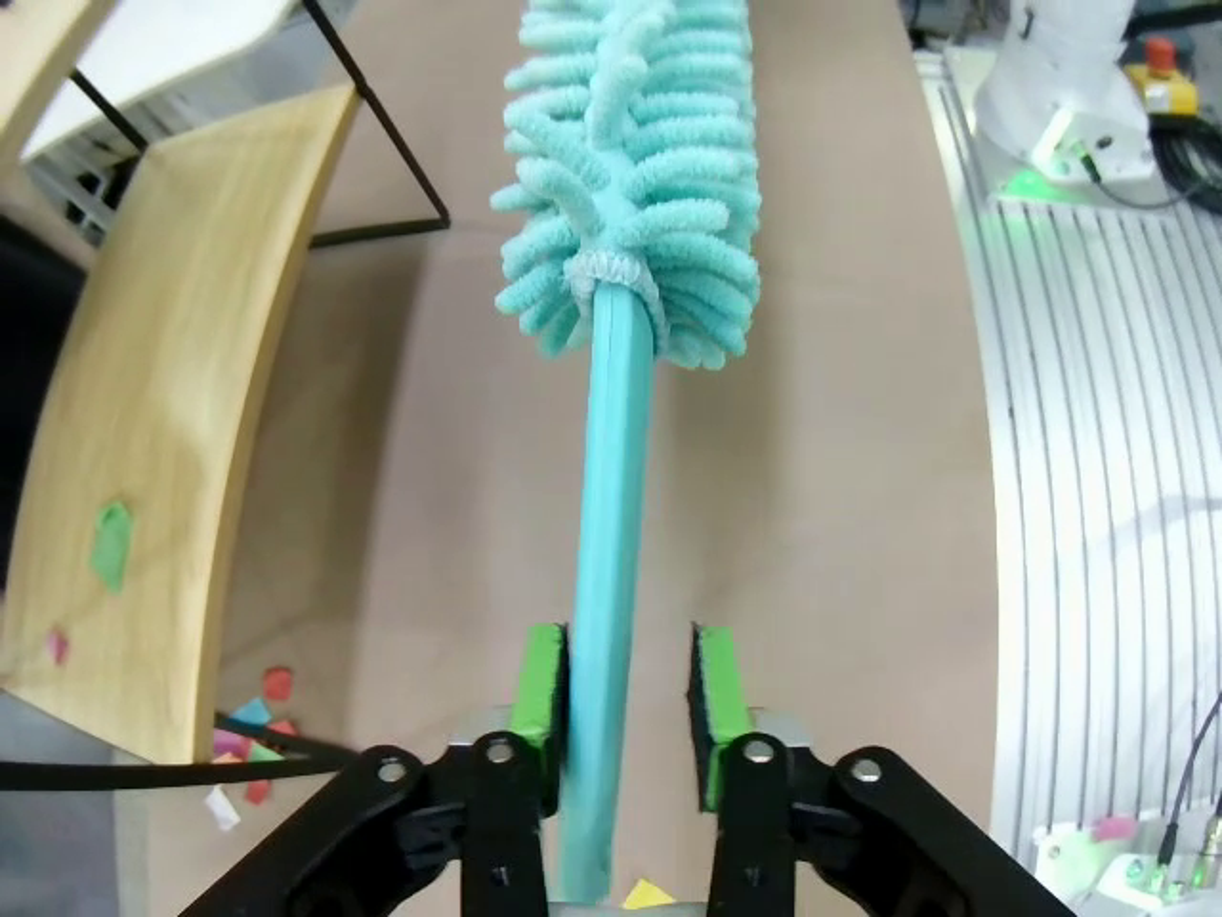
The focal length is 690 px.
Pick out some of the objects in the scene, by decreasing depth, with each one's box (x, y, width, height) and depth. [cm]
1. red paper scrap: [263, 667, 31, 36], 42.8 cm
2. white paper scrap: [204, 785, 37, 46], 40.3 cm
3. wooden shelf: [2, 86, 353, 678], 31.5 cm
4. green paper scrap: [90, 501, 44, 93], 29.8 cm

